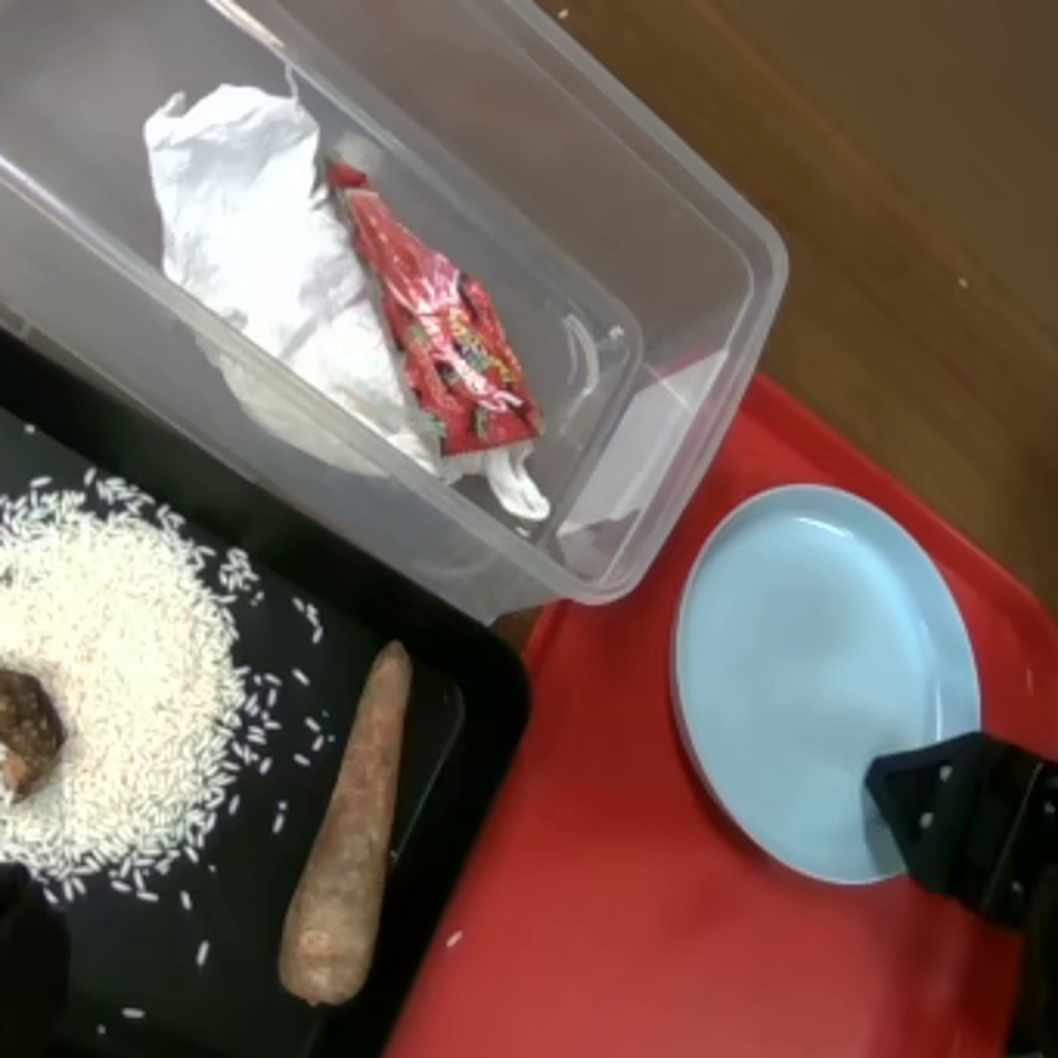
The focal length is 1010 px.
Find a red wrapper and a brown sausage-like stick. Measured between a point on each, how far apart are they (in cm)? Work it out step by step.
Red wrapper: pixel (463, 370), depth ≈ 39.8 cm
Brown sausage-like stick: pixel (339, 895), depth ≈ 33.1 cm
Offset in the image plane ≈ 18.8 cm
Depth offset = 39.8 - 33.1 = 6.7 cm
Straight-line distance = √(offset in the image plane² + depth offset²) = √(18.8² + 6.7²) = 20.0 cm
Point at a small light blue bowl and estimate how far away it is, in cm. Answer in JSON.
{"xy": [823, 640], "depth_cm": 48.8}
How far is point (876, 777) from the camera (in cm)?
46.2
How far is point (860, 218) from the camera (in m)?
0.588
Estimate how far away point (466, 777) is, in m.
0.377
